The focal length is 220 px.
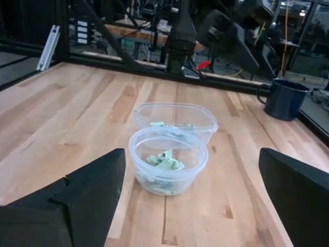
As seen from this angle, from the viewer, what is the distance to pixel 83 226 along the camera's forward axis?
0.069m

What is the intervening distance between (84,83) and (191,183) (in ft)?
1.355

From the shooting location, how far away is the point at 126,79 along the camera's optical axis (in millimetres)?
663

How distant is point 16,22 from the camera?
2.525ft

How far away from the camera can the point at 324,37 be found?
3.568m

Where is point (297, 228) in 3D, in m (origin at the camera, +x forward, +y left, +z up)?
(0.078, -0.049, -0.038)

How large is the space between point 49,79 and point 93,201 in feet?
1.939

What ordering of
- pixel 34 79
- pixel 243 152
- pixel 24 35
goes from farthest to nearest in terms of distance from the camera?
pixel 24 35 → pixel 34 79 → pixel 243 152

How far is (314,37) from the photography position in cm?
360.6

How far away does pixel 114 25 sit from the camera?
1630 millimetres

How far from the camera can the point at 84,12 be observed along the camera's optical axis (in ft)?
2.180

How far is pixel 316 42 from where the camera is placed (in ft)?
11.876

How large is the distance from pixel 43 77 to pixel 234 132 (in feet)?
1.616

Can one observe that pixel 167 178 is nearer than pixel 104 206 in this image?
No

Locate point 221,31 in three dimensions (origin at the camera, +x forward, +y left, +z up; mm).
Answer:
(352, -92, 148)

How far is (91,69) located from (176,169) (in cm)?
51.0

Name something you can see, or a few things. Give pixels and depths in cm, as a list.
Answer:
- dark mug (287, 97): 55.5 cm

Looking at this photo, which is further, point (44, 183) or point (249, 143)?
point (249, 143)
